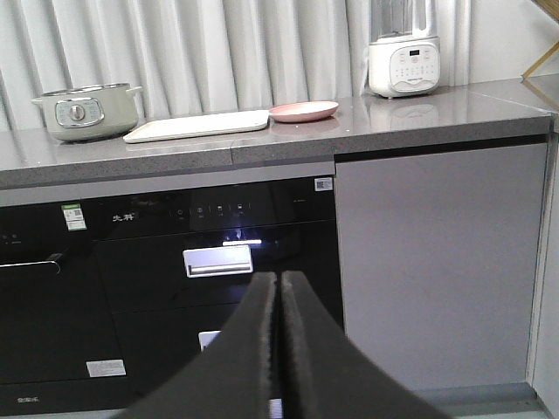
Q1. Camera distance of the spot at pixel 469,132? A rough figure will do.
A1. 0.93 m

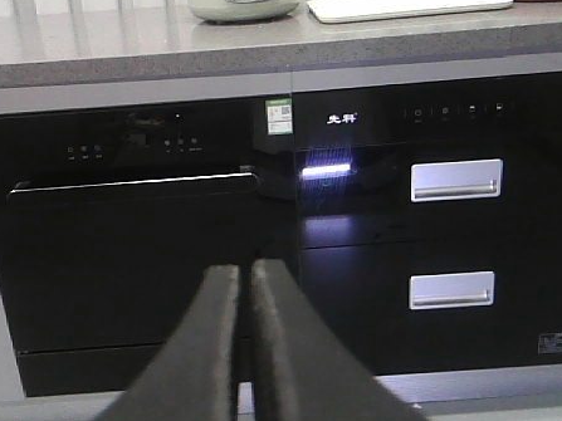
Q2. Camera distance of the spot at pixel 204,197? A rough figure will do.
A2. 1.15 m

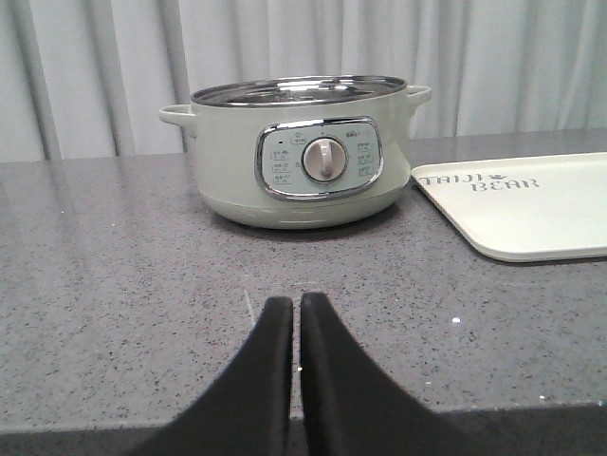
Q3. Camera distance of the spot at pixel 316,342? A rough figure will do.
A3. 0.09 m

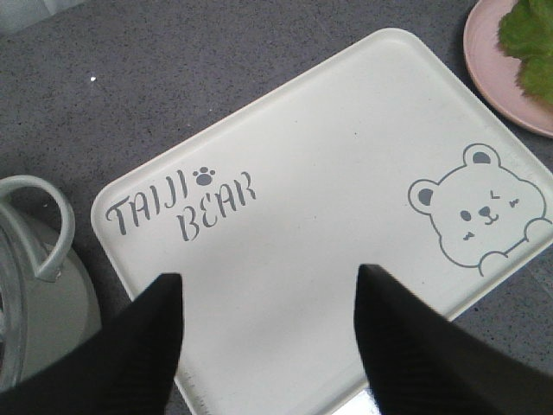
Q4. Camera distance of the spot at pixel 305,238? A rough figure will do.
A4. 0.39 m

